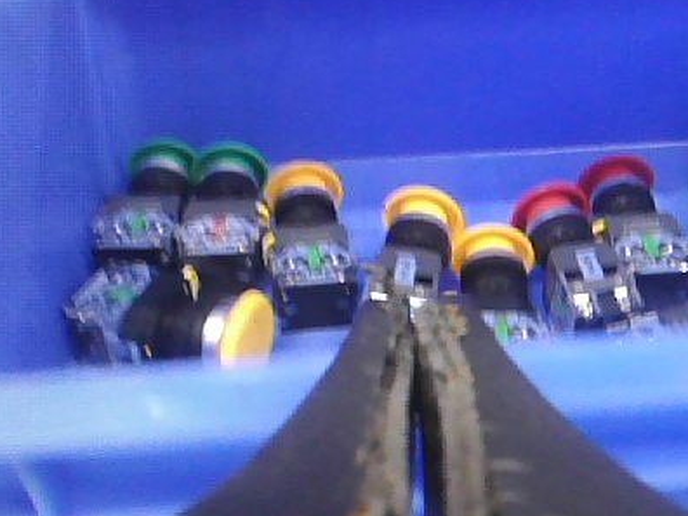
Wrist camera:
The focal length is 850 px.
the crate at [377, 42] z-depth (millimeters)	424
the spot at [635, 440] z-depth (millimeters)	152
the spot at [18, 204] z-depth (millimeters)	319
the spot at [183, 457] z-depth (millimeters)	145
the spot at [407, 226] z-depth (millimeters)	375
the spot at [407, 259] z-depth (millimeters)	356
